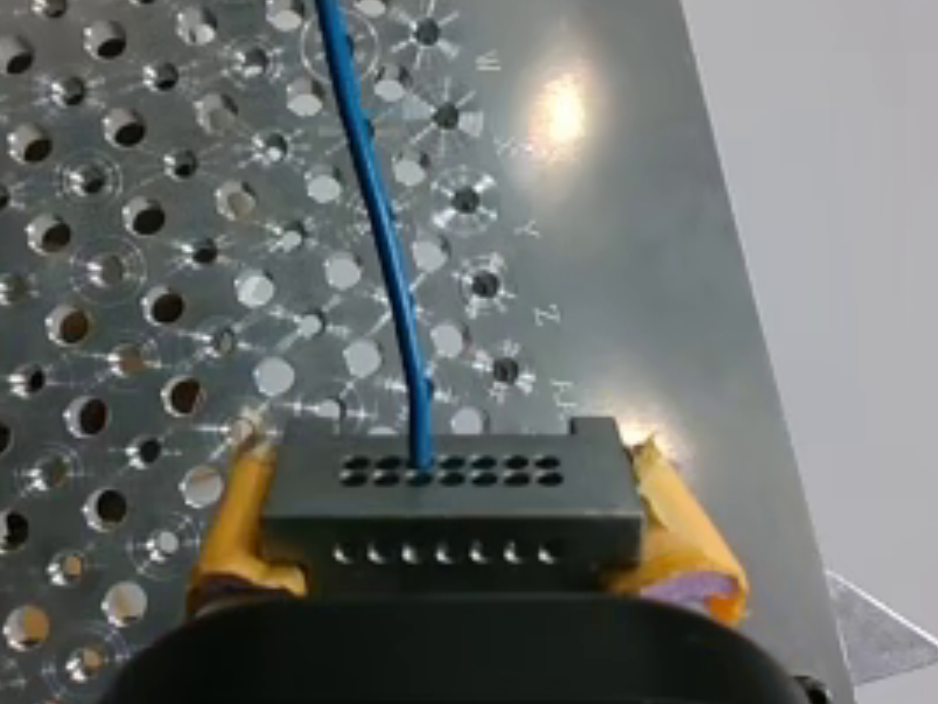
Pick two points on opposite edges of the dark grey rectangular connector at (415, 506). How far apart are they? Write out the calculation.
Actual span ≈ 4.1 cm
Edge pixels: (267, 506), (638, 506)
Span in the image = 638 - 267 = 371 px
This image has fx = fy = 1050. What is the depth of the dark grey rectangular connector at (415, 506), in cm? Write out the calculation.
Depth = focal length * actual span / span in the image = 1050 * 4.1 / 371 = 11.6 cm
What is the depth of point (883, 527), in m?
0.26
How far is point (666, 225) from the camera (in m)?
0.25
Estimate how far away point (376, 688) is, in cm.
7.8
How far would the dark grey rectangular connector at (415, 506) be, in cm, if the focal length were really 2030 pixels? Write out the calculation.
Depth = focal length * actual span / span in the image = 2030 * 4.1 / 371 = 22.4 cm
